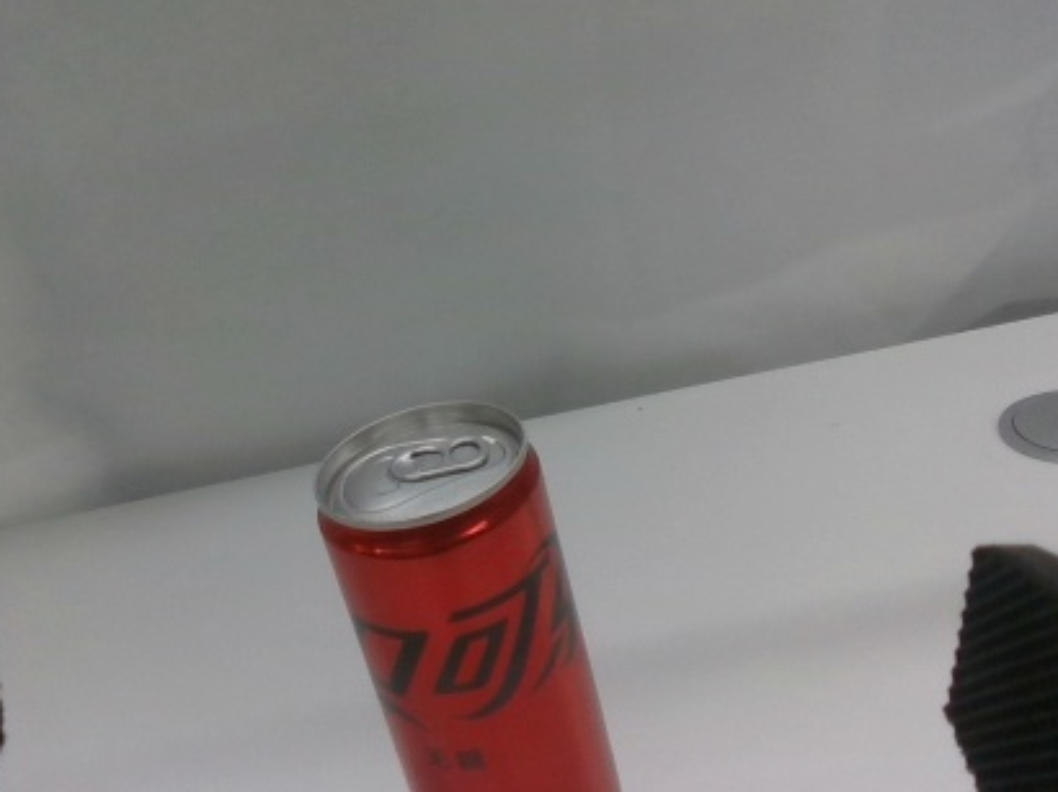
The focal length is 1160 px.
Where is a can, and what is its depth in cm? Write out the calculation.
Location: (465, 599)
Edge pixels: (358, 639), (568, 586)
Span in pixels = sqrt((568 - 358)^2 + (639 - 586)^2) = 217 px
Actual span ≈ 5.2 cm
Depth = focal length * actual span / span in pixels = 1160 * 5.2 / 217 = 27.8 cm
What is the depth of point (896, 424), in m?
0.523
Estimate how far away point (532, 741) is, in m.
0.281
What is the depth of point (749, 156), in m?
0.580
